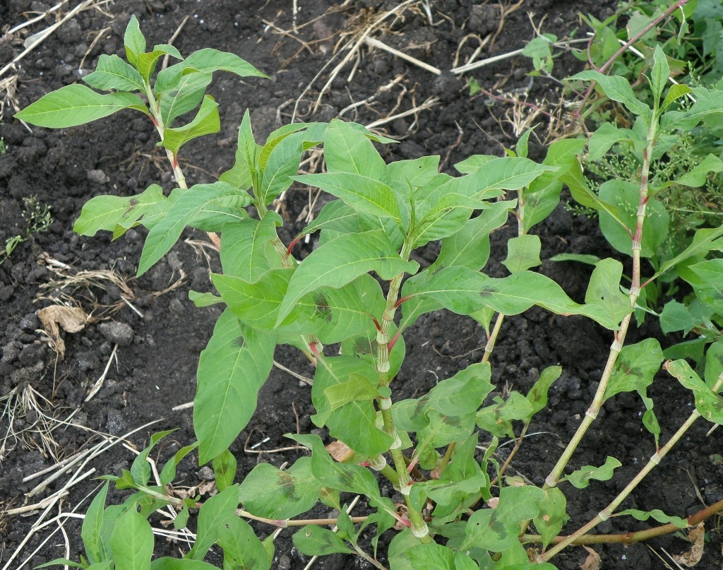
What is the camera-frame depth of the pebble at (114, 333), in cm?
299.6
